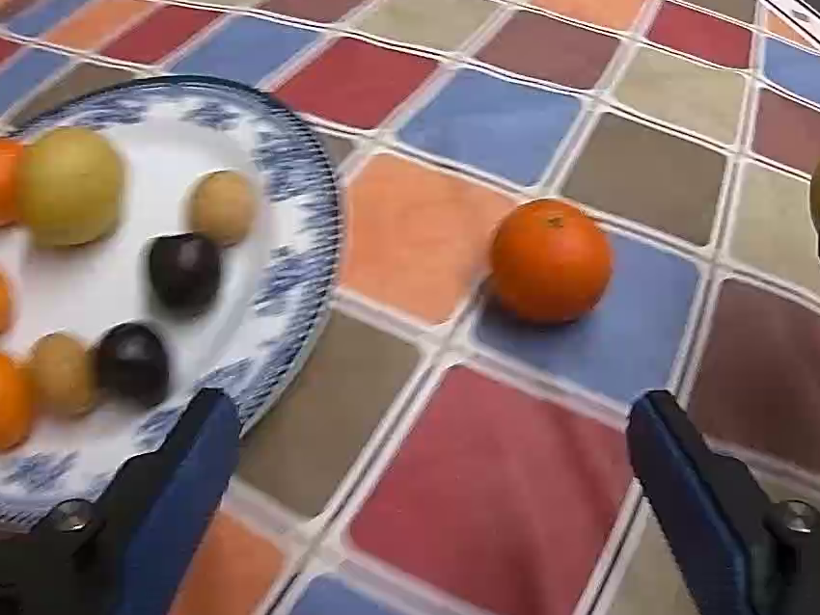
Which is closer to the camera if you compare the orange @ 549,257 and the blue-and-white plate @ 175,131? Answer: The orange is in front.
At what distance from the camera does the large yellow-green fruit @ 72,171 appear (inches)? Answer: Depth: 7.5 in.
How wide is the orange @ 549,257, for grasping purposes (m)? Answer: Looks like 0.039 m.
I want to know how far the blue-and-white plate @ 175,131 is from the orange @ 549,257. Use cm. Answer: My estimate is 18.1 cm.
